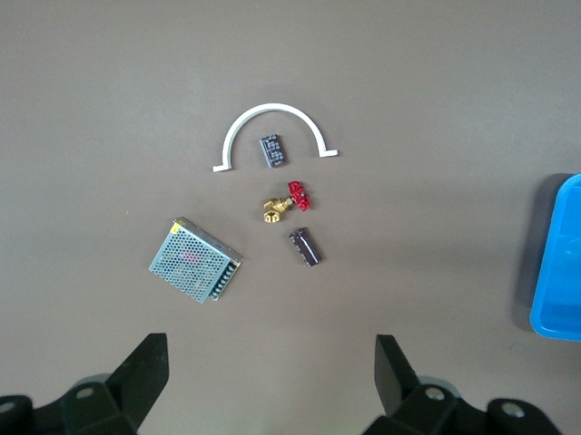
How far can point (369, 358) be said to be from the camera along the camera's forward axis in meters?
0.62

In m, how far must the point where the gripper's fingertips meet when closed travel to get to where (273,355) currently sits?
0.51

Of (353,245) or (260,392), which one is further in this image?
(260,392)

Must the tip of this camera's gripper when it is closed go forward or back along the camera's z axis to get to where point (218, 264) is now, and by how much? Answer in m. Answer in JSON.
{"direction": "forward", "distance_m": 0.420}

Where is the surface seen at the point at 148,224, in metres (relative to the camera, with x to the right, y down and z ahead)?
(-0.255, 0.005, 0.616)

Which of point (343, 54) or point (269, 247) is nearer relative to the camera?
point (343, 54)

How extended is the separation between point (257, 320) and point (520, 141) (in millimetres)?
520

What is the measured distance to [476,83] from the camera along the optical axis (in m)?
0.53

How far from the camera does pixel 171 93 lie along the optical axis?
1.871ft

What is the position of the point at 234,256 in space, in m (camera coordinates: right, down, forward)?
(-0.099, 0.060, 0.594)

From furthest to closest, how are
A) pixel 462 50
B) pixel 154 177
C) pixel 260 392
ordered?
pixel 260 392
pixel 154 177
pixel 462 50

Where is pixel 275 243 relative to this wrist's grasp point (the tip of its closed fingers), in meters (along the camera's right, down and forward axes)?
(-0.020, -0.025, 0.437)

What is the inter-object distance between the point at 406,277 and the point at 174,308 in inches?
16.36

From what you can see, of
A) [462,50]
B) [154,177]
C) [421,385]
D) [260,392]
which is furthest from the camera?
[260,392]

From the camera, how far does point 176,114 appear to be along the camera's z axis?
0.58 meters

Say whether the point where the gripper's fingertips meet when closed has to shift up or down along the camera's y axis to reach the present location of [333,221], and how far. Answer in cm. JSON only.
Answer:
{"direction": "up", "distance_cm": 6.2}

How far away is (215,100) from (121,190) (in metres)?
0.23

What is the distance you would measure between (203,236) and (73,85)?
333 millimetres

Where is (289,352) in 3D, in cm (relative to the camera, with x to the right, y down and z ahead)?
(-0.8, 23.9, 63.7)

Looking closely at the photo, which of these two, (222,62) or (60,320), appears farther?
(60,320)

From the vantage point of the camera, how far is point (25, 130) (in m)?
0.60

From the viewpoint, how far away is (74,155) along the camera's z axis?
60.4 centimetres

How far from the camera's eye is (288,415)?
66.1 centimetres

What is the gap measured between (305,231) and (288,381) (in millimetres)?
286

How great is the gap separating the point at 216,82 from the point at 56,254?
430mm

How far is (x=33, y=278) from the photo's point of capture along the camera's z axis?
25.86 inches

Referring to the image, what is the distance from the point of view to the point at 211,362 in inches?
25.84
